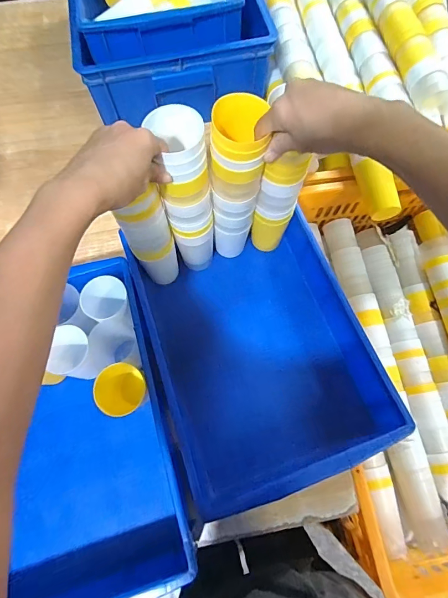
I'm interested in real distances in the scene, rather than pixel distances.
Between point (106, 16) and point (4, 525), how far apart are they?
0.758 metres

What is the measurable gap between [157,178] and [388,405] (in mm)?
398

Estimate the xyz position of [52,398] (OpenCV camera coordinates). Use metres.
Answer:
(-0.257, 0.147, 0.572)

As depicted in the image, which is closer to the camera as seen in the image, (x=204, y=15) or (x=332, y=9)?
(x=204, y=15)

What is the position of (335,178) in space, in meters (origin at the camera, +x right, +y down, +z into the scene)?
(0.217, -0.234, 0.701)

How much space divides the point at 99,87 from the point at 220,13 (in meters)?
0.239

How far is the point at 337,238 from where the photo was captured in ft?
2.636

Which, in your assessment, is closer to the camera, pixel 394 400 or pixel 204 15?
pixel 394 400

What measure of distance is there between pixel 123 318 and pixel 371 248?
53.3 centimetres

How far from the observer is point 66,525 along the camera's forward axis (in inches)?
21.06

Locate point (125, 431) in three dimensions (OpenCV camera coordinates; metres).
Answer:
(-0.145, 0.192, 0.561)

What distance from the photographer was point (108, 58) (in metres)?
0.603

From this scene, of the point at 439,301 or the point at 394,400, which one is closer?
the point at 394,400

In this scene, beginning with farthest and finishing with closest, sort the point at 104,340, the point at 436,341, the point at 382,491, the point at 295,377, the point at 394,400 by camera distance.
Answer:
the point at 436,341 > the point at 382,491 > the point at 295,377 > the point at 104,340 > the point at 394,400

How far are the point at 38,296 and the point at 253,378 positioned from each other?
406 millimetres

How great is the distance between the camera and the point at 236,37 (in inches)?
24.56

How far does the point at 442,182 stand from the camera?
10.60 inches

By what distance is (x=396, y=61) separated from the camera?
654mm

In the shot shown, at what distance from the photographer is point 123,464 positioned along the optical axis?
0.552m

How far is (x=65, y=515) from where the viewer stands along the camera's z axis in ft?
1.769

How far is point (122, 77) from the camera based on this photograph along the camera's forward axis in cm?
61.9

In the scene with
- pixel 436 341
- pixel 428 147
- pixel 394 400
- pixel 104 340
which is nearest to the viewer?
pixel 428 147

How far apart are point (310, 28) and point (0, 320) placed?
2.893 ft
